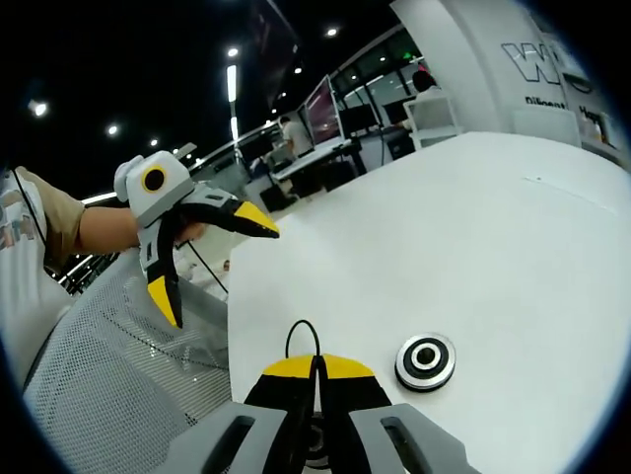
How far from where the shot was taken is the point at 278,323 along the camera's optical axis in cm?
22.4

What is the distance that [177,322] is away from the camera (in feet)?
0.428

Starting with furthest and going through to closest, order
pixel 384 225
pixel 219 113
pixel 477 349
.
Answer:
pixel 219 113, pixel 384 225, pixel 477 349

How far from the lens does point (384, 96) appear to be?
2.772 m

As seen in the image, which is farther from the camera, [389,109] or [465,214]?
[389,109]

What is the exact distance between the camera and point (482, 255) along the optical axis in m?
0.173

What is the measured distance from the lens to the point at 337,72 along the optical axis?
110.61 inches

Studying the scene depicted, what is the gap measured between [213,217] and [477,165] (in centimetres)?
54.1

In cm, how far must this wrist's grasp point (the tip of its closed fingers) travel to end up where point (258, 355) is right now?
10.6

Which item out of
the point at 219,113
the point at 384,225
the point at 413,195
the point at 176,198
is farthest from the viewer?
the point at 219,113

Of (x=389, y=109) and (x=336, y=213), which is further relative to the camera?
(x=389, y=109)

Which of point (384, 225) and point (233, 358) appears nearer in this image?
point (233, 358)

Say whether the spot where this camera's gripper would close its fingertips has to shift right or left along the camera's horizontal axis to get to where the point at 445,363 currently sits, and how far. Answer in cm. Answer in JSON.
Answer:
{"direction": "right", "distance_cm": 7.6}

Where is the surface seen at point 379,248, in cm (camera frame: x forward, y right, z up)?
(26.6, 8.0, 0.2)

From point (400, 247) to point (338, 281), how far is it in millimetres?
90

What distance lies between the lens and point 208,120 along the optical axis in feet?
9.505

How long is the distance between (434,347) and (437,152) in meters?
0.670

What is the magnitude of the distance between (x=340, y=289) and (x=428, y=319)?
0.105m

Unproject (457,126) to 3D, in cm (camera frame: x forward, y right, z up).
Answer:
(119.0, 113.2, 99.7)

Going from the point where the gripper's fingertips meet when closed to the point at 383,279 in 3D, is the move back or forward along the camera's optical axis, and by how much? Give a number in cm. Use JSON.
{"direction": "forward", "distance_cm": 9.0}

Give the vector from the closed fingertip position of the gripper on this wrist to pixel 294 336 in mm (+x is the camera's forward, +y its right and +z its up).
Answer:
(74, -28, -26)

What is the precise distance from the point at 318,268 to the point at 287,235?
174mm

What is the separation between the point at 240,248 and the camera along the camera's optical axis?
50.1cm

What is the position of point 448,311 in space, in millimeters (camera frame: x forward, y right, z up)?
(147, 110, -52)

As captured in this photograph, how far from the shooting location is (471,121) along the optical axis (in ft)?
4.564

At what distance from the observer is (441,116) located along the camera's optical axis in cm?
121.4

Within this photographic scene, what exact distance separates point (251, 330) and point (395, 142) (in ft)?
6.363
